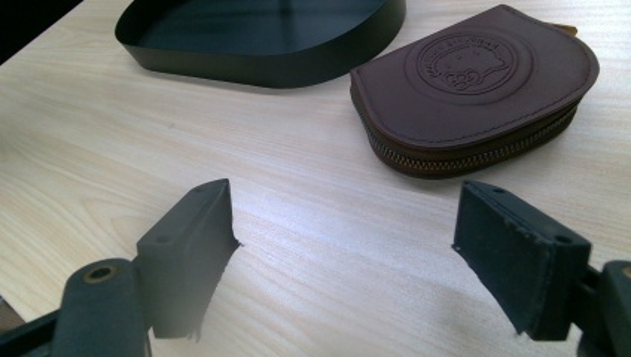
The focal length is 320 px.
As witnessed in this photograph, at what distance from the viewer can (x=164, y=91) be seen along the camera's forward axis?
0.928ft

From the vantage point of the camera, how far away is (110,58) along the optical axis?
35.6 centimetres

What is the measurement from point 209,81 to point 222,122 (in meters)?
0.06

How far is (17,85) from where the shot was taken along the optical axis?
1.283ft

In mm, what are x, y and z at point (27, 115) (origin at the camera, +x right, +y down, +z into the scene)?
(-300, -66, 336)

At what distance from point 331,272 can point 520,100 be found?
0.12 metres

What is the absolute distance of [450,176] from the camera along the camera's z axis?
0.16m

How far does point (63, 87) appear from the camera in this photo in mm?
351

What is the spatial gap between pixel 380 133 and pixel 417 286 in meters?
0.07

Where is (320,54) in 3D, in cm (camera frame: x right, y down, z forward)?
(0.4, -8.1, 21.0)

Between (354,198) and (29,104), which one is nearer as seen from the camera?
(354,198)

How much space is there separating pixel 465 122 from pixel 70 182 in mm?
278

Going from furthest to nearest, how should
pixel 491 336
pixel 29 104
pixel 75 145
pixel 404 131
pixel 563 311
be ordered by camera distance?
pixel 29 104, pixel 75 145, pixel 404 131, pixel 491 336, pixel 563 311

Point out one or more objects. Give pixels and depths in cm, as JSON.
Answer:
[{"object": "pouch", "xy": [476, 89], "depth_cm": 15.4}]

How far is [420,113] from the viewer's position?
0.15 metres

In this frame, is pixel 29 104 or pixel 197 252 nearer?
pixel 197 252

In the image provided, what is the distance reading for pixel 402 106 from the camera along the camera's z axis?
15.9 cm

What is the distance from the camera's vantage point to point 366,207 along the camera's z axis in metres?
0.17
